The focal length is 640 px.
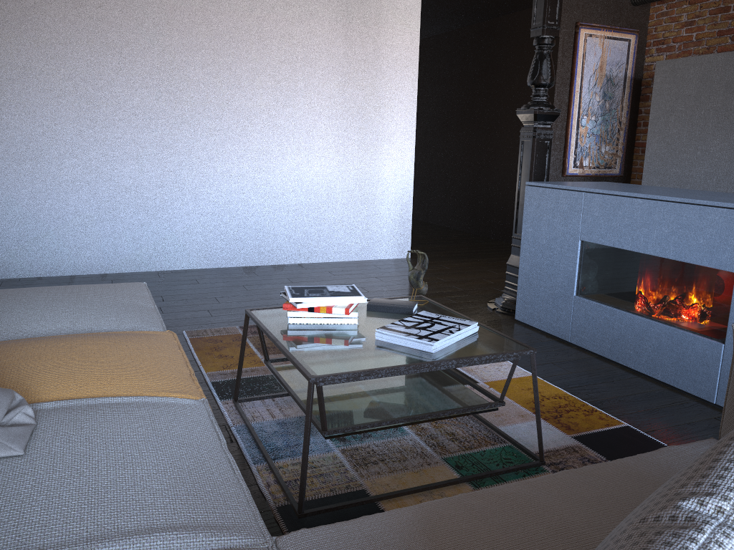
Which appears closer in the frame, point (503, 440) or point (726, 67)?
point (503, 440)

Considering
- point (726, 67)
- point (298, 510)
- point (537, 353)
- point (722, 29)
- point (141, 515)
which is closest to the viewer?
point (141, 515)

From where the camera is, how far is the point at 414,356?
1.92 m

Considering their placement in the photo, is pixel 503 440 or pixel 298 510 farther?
pixel 503 440

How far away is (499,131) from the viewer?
7.04 metres

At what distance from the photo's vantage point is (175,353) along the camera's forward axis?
201 cm

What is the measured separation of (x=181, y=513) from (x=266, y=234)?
4.31 metres

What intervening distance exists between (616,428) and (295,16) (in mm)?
4042

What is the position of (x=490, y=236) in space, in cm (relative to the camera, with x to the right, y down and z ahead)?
(142, -49, 731)

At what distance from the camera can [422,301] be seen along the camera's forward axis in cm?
260

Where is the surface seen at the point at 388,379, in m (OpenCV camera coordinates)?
(0.08, 0.37, 2.30)

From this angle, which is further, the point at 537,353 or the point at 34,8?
the point at 34,8

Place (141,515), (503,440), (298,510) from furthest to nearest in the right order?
(503,440) > (298,510) > (141,515)

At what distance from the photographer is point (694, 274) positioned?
2708mm

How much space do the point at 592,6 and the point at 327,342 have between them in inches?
217

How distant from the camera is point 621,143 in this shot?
6580 mm

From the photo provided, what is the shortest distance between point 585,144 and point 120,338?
5494 mm

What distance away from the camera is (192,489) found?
1194mm

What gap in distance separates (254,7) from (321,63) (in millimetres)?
669

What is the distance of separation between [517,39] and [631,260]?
438cm

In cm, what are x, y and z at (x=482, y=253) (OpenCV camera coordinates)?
(114, -25, 624)

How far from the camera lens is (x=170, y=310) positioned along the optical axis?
3.88 m

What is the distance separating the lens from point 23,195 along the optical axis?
4539 mm
